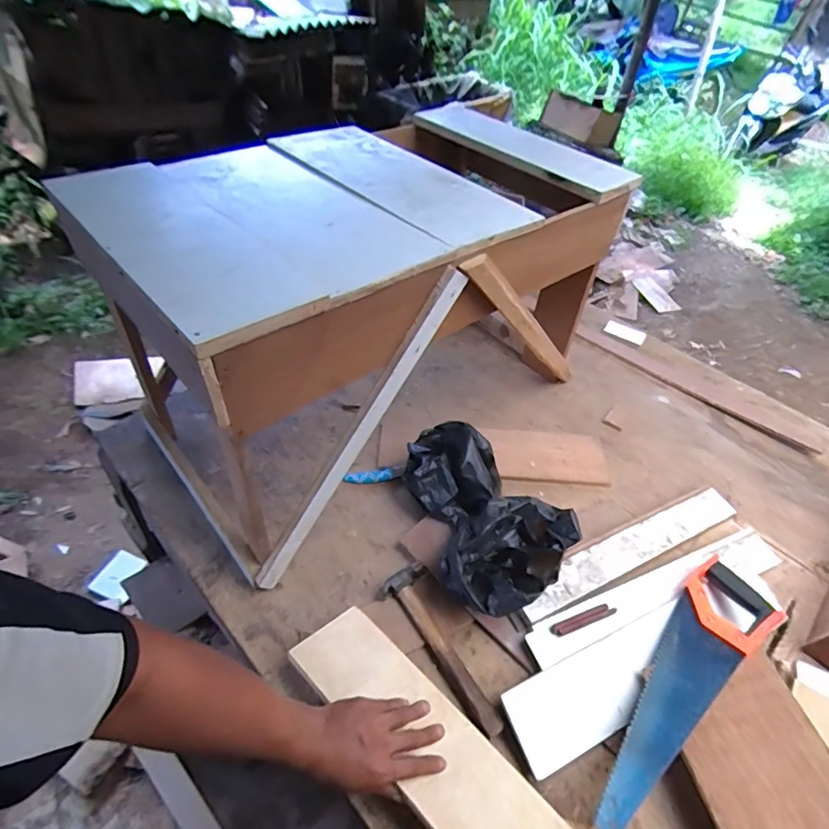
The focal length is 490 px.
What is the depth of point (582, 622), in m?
0.72
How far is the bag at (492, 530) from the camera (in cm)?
76.1
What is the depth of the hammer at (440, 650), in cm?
71.1
